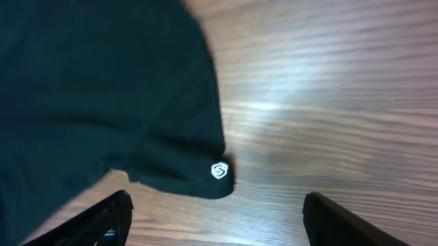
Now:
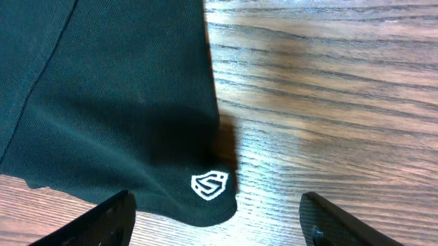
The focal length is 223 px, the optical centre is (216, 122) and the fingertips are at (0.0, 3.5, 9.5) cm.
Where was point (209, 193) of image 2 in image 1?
[219, 175]
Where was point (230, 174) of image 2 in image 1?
[229, 167]
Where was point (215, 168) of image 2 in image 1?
[221, 162]
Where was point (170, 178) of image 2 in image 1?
[199, 166]
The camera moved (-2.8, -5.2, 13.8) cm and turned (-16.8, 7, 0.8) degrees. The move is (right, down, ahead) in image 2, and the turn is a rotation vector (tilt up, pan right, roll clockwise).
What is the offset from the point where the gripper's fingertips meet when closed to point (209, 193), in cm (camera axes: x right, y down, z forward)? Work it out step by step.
Same point in image 1: (219, 175)
Lens distortion: small
Corrected for the turn = (219, 175) rotated by (16.8, -7, -0.8) degrees = (192, 109)
Shift in y = 109 - 193 = -84 px
Pixels from centre = 109 - 122 = -13 px
Depth = (focal length * move down - pixels from centre * move ahead) / shift = (223 * (-5.2) - (-13) * 13.8) / (-84) = (-1159.6 - (-179.4)) / (-84) = -980.2 / (-84) = 11.7 cm
Right of the camera = (x - centre x) * depth / focal length = (209 - 216) * 11.7 / 223 = -0.4 cm
Down from the camera = (y - centre y) * depth / focal length = (193 - 122) * 11.7 / 223 = 3.7 cm
Offset = (right, down, depth) - fingertips = (-0.4, 3.7, 11.7) - (0.0, 3.5, 9.5) = (-0.4, 0.2, 2.2) cm
Would the fingertips close on that exact spot? no
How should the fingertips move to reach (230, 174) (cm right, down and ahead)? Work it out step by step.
Same point in image 1: (229, 167)
Lens distortion: small
Corrected for the turn = (229, 167) rotated by (16.8, -7, -0.8) degrees = (202, 101)
Shift in y = 101 - 174 = -73 px
Pixels from centre = 101 - 122 = -21 px
Depth = (focal length * move down - pixels from centre * move ahead) / shift = (223 * (-5.2) - (-21) * 13.8) / (-73) = (-1159.6 - (-289.8)) / (-73) = -869.8 / (-73) = 11.9 cm
Right of the camera = (x - centre x) * depth / focal length = (230 - 216) * 11.9 / 223 = 0.7 cm
Down from the camera = (y - centre y) * depth / focal length = (174 - 122) * 11.9 / 223 = 2.8 cm
Offset = (right, down, depth) - fingertips = (0.7, 2.8, 11.9) - (0.0, 3.5, 9.5) = (0.7, -0.7, 2.4) cm
Would the fingertips close on that exact spot? no
